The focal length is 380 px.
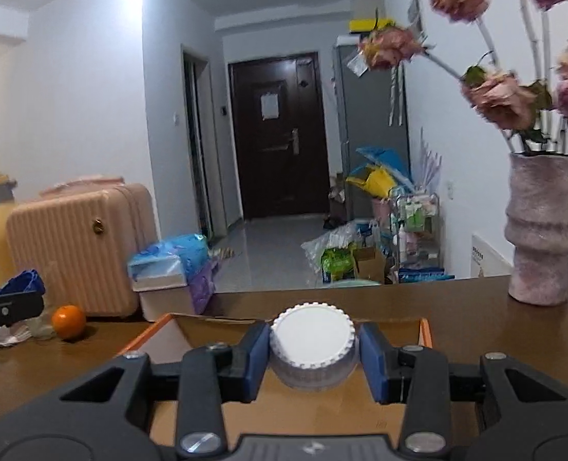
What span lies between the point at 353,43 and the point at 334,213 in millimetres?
2062

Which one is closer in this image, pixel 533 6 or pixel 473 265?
pixel 533 6

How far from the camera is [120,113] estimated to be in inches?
105.69

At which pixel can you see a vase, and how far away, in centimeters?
(544, 227), 46.0 centimeters

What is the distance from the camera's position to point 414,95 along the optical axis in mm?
2446

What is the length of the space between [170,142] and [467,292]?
2.98m

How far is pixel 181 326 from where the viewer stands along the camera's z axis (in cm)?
48.3

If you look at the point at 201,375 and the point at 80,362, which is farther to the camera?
the point at 80,362

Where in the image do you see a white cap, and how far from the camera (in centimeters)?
(313, 345), 13.3 centimeters

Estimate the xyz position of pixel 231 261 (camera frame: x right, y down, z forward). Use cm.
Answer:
(-49.7, 29.0, 357.4)

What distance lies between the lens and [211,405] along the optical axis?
0.07 m

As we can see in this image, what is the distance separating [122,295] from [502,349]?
1.935ft

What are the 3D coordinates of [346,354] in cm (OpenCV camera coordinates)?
(2.1, 4.3, 12.8)

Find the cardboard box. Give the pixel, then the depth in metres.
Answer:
(421, 326), 0.388 metres

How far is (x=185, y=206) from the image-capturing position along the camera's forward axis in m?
3.45

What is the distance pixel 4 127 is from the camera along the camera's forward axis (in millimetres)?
2850

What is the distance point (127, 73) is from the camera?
2.61 metres

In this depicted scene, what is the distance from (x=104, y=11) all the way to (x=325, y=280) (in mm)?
2806

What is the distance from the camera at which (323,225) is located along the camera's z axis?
4.41 metres

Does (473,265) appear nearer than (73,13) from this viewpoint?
Yes
